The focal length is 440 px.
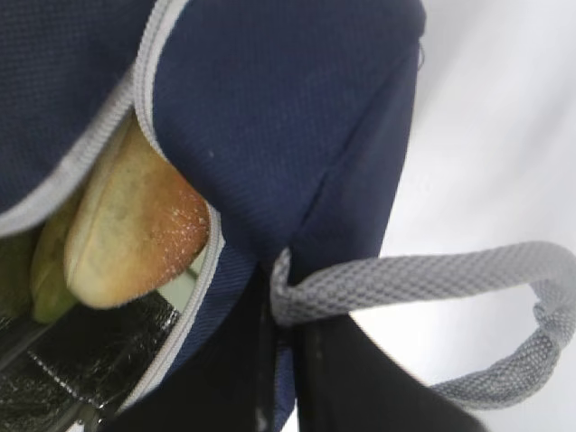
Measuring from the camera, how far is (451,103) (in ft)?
0.965

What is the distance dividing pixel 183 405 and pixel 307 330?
3.0 centimetres

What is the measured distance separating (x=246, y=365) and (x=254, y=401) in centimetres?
1.1

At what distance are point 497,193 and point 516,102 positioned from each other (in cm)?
6.0

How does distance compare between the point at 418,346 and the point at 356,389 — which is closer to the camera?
the point at 356,389

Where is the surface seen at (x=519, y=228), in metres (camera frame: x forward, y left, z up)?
(0.297, -0.154, -0.008)

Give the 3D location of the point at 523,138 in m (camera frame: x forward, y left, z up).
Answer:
(0.290, -0.154, 0.051)

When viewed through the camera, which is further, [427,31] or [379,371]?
[427,31]

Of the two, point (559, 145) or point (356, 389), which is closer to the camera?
point (356, 389)

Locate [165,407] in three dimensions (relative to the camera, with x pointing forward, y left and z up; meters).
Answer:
(0.062, 0.017, -0.026)

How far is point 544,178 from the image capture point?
0.954ft

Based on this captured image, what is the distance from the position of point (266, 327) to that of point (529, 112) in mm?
272

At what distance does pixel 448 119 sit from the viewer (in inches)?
11.64

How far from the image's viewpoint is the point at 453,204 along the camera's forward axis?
302mm

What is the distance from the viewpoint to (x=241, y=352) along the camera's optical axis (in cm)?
7.7

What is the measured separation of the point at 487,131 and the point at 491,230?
66 millimetres

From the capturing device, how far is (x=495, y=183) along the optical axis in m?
0.296

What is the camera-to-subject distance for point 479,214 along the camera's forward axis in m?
0.300

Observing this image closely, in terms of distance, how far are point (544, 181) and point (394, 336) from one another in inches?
5.70

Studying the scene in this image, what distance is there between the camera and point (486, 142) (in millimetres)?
294

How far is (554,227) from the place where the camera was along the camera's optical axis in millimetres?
293
